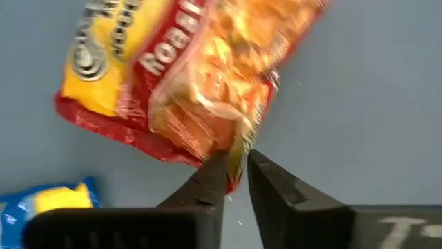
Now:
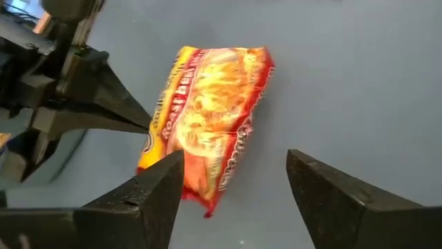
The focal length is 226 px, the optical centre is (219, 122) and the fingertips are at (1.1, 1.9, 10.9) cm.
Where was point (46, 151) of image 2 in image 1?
out of view
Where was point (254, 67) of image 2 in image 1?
out of view
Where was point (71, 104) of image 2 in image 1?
out of view
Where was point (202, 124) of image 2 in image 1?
[227, 59]
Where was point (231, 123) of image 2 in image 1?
[270, 66]
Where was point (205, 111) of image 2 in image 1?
[237, 37]
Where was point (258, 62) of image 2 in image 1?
out of view
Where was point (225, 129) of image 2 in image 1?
[262, 75]
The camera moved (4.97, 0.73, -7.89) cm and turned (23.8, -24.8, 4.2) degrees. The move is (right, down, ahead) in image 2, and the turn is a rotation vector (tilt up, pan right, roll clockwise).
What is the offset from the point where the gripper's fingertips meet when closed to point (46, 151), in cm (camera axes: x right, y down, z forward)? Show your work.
In image 1: out of view, so can't triangulate
Depth by eye ≈ 19.6 cm
Right of the camera ≈ -15.2 cm
Down from the camera ≈ 2.5 cm
Offset = (right, down, depth) − fingertips = (-15.2, 2.5, 19.6) − (1.1, 1.9, 10.9) = (-16.3, 0.6, 8.7) cm
Between the fingers? no
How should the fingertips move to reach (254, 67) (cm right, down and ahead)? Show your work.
In image 1: out of view, so can't triangulate
Depth by eye ≈ 15.8 cm
Right of the camera = (x − centre x) × depth / focal length = (254 − 219) × 15.8 / 226 = 2.4 cm
Down from the camera = (y − centre y) × depth / focal length = (67 − 122) × 15.8 / 226 = -3.8 cm
Offset = (right, down, depth) − fingertips = (2.4, -3.8, 15.8) − (1.1, 1.9, 10.9) = (1.3, -5.7, 4.9) cm
Between the fingers? no
